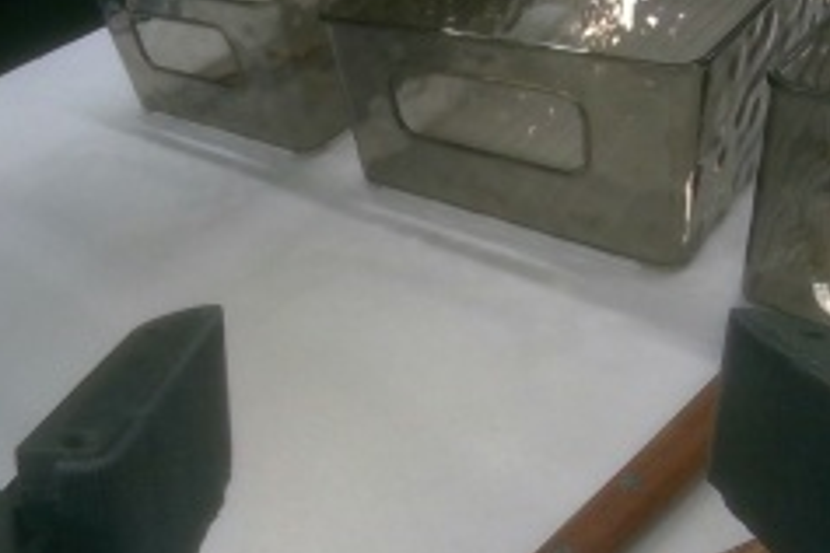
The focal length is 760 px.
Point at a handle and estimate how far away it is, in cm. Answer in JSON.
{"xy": [663, 470], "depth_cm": 19.2}
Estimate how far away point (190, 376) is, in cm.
8.2
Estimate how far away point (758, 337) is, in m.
0.089
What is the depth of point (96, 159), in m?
0.408
